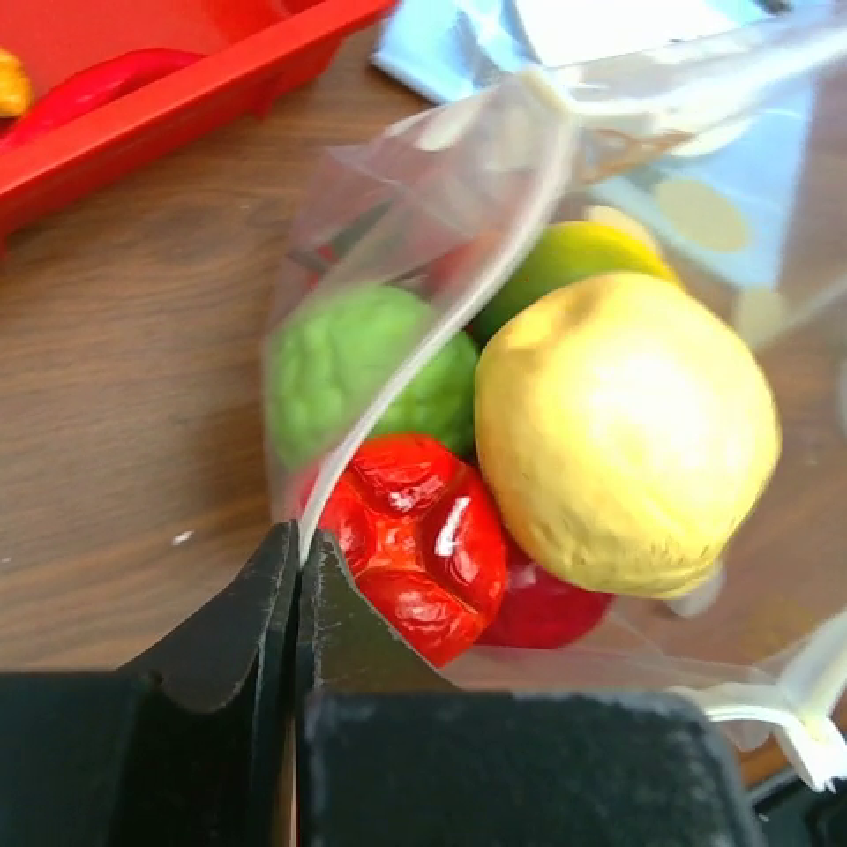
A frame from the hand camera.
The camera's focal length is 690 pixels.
the yellow fruit at pixel (632, 436), width
roughly 7.6 centimetres
